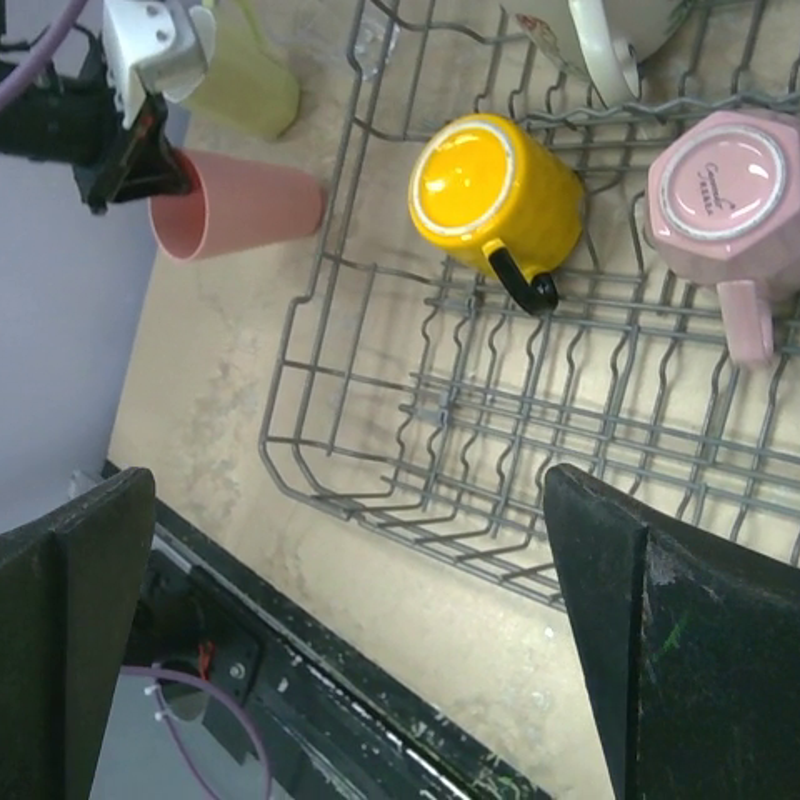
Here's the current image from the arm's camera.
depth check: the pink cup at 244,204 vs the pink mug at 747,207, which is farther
The pink cup
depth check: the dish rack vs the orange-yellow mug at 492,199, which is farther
The dish rack
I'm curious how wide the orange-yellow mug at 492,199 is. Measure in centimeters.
Approx. 8.0 cm
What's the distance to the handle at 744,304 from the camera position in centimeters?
Approx. 29.9 cm
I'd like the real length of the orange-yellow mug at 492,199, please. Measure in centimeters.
Approx. 11.4 cm
